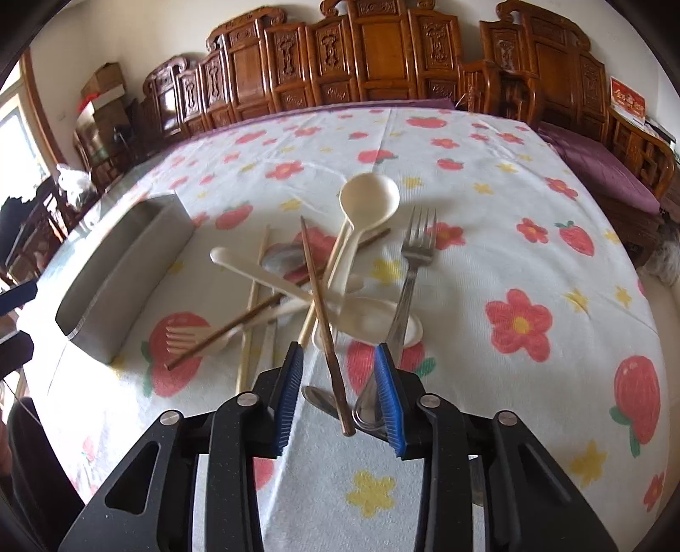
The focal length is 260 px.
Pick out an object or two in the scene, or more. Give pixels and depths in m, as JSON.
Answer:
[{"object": "dark wooden chopstick", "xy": [318, 297], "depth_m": 0.162}, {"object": "steel fork", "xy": [415, 254], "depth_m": 0.199}, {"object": "cream spoon", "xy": [364, 204], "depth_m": 0.228}]

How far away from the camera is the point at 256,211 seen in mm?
282

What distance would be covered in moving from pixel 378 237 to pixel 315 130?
34.8cm

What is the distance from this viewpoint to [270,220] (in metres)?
0.264

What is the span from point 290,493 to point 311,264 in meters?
0.156

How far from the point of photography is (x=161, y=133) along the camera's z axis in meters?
1.315

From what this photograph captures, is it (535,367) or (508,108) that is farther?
(508,108)

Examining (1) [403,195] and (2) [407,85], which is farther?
(2) [407,85]

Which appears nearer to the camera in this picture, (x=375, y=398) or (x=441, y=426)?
(x=441, y=426)

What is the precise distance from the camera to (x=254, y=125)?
58.5 centimetres

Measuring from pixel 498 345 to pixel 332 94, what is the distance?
1.273m

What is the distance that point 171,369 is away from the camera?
15.9cm

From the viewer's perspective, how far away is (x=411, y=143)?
0.337m

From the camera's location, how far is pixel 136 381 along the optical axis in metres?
0.166

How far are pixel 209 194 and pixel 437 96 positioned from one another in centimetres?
107.0

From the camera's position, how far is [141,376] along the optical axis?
16.8 cm

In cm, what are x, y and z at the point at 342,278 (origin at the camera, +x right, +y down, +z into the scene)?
(0.3, -0.5, 17.0)

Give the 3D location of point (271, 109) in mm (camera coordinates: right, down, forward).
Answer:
(-348, -923, 1104)
